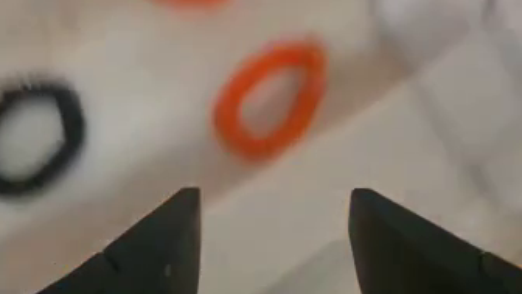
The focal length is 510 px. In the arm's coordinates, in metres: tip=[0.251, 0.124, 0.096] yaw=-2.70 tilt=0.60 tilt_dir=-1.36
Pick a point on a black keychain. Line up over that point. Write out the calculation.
Black keychain: at (38, 91)
Going straight down, the gripper lands at: (220, 229)
Gap right in the picture ≈ -0.078 m
Gap up in the picture ≈ 0.057 m
Picture right, in the arm's axes = (cos(yaw), sin(yaw)) = (cos(-2.70), sin(-2.70)) = (-0.904, -0.427)
Picture up, in the arm's axes = (-sin(yaw), cos(yaw)) = (0.427, -0.904)
Move = gap right · picture right + gap up · picture up = -0.078 · (-0.904, -0.427) + 0.057 · (0.427, -0.904) = (0.095, -0.018) m
Target = tip + move = (0.251, 0.124) + (0.095, -0.018) = (0.346, 0.106) m
Length of the move = √(0.095² + (-0.018)²) = 0.097 m
Lined up before moving (within 0.02 m)? 0.097 ≥ 0.02, so no
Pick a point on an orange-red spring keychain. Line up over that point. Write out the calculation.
Orange-red spring keychain: at (294, 53)
Going straight down, the gripper lands at: (220, 229)
Gap right in the picture ≈ 0.033 m
Gap up in the picture ≈ 0.079 m
Picture right, in the arm's axes = (cos(yaw), sin(yaw)) = (cos(-2.70), sin(-2.70)) = (-0.904, -0.427)
Picture up, in the arm's axes = (-sin(yaw), cos(yaw)) = (0.427, -0.904)
Move = gap right · picture right + gap up · picture up = 0.033 · (-0.904, -0.427) + 0.079 · (0.427, -0.904) = (0.004, -0.086) m
Target = tip + move = (0.251, 0.124) + (0.004, -0.086) = (0.255, 0.038) m
Length of the move = √(0.004² + (-0.086)²) = 0.086 m
Lined up before moving (within 0.02 m)? 0.086 ≥ 0.02, so no
